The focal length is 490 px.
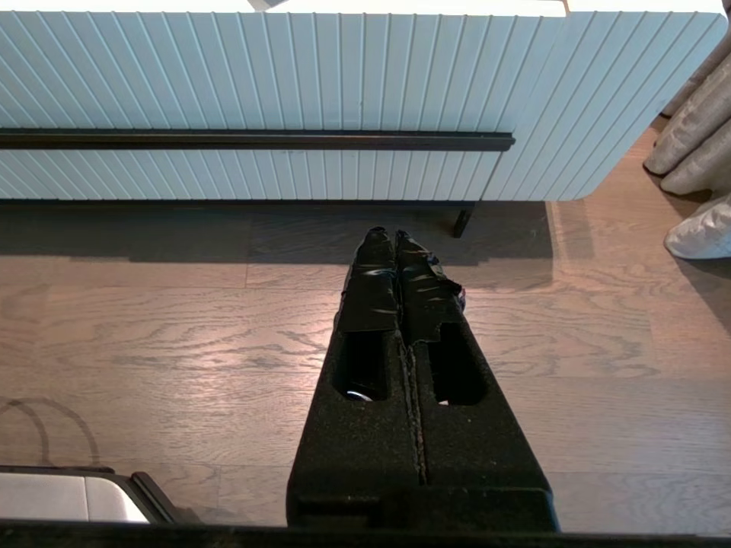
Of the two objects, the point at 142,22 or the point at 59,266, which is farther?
the point at 59,266

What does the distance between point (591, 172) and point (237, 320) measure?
530 millimetres

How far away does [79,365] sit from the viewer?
0.710m

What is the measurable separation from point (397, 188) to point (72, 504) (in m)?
0.494

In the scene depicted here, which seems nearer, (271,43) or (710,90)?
(271,43)

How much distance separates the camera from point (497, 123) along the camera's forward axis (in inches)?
21.15

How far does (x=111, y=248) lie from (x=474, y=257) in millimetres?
587

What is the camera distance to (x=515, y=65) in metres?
0.465

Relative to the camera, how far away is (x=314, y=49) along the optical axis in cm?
44.5

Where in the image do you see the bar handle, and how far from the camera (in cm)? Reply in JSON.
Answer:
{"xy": [242, 139], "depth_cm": 54.2}

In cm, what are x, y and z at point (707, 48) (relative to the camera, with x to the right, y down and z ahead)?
(30.8, -20.4, 45.2)

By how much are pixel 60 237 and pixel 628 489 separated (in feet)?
3.056

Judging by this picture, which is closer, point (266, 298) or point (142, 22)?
point (142, 22)

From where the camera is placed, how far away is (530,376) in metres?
0.714

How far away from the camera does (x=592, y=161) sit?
1.984ft

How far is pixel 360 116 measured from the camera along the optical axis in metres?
0.524

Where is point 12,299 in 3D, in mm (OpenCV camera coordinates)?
(-555, 40, 745)

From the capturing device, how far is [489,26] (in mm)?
425
